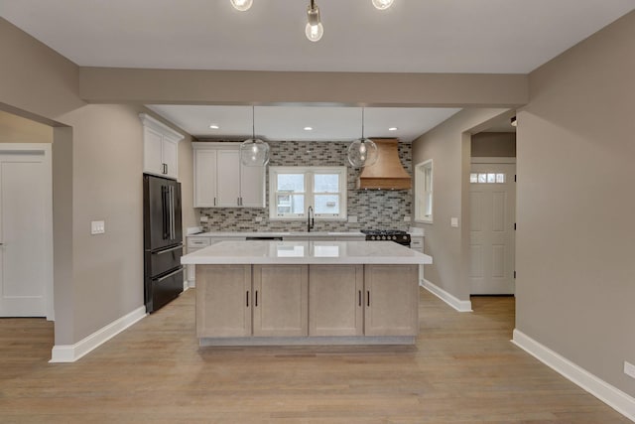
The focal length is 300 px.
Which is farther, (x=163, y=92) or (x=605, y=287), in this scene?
(x=163, y=92)

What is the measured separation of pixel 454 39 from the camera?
93.5 inches

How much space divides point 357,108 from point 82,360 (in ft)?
13.0

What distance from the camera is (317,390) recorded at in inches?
91.3

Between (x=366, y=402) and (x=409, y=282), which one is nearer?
(x=366, y=402)

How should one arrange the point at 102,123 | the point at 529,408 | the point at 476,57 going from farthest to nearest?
the point at 102,123 > the point at 476,57 > the point at 529,408

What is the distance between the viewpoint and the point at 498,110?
3.32 metres

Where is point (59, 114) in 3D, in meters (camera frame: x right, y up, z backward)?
(-2.22, 0.84, -2.62)

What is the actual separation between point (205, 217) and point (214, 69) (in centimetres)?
347

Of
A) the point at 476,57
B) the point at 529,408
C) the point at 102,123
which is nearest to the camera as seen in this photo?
the point at 529,408

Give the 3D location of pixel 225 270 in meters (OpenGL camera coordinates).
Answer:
(-0.89, -0.57, -2.96)

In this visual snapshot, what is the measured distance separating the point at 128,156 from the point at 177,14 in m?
2.13

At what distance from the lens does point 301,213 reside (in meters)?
6.01

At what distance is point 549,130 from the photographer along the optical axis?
2727mm

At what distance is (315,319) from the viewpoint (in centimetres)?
299

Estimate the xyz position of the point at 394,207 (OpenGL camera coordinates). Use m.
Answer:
(1.52, 0.10, -6.01)

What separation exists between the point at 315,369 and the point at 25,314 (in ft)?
12.5

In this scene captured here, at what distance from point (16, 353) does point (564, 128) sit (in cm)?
536

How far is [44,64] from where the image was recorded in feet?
8.14

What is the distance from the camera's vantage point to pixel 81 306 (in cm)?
288

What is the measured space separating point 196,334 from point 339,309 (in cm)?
141

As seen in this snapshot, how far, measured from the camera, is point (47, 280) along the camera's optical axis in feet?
12.4
